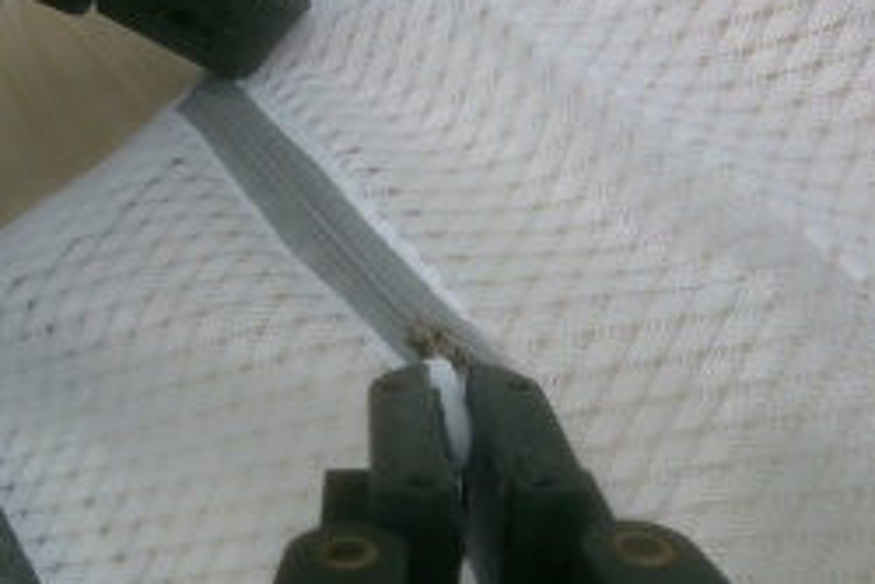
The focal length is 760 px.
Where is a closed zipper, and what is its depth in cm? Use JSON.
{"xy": [313, 201], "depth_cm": 16.9}
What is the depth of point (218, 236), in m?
0.170
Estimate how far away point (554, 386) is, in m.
0.147
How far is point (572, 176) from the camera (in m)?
0.155
